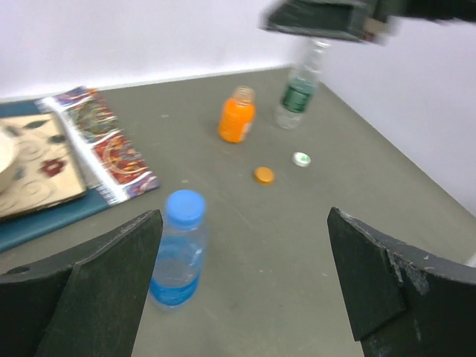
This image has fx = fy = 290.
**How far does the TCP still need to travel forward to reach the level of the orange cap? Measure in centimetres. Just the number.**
30.4

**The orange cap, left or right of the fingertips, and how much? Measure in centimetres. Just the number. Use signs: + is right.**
+4.1

